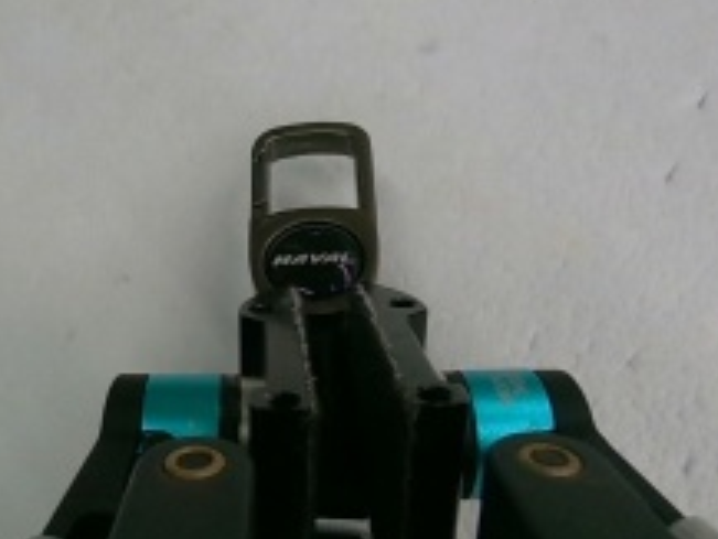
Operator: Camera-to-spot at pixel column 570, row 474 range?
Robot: 7.1 cm
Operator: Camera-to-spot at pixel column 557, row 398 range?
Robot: 8.7 cm
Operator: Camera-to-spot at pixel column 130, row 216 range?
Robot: 13.6 cm
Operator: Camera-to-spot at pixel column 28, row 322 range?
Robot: 12.6 cm
